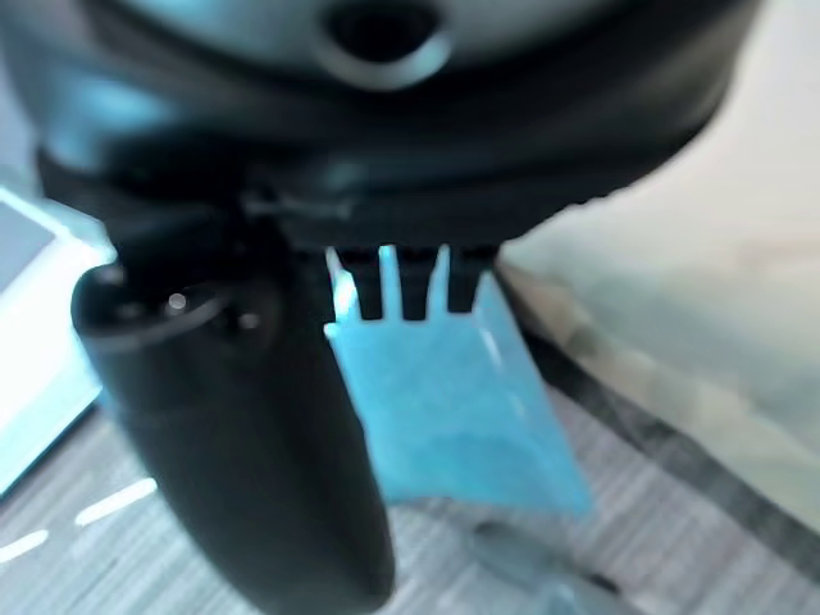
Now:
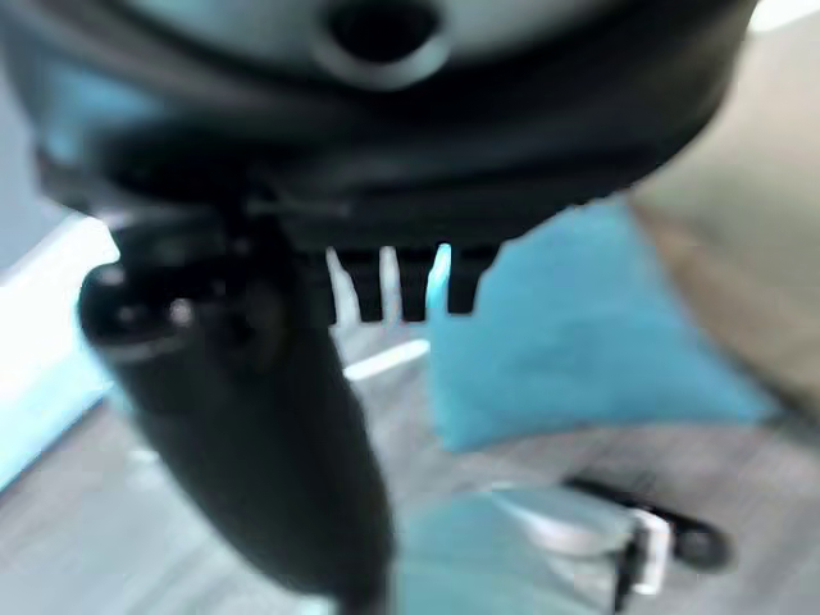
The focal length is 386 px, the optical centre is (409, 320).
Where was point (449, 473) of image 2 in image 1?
hidden
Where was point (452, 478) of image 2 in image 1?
hidden
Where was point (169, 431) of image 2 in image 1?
on the gripper
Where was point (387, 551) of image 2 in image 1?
on the gripper
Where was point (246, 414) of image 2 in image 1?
on the gripper
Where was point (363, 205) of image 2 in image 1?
on the gripper
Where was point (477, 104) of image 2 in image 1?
on the gripper
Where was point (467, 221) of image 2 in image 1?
on the gripper
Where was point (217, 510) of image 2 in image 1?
on the gripper
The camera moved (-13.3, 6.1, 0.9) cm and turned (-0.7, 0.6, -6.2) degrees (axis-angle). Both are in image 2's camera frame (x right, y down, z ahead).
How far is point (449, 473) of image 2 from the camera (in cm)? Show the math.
In image 1: hidden, so can't triangulate
Depth ≈ 54.8 cm
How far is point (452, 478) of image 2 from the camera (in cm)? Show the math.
In image 1: hidden, so can't triangulate
Depth ≈ 54.3 cm
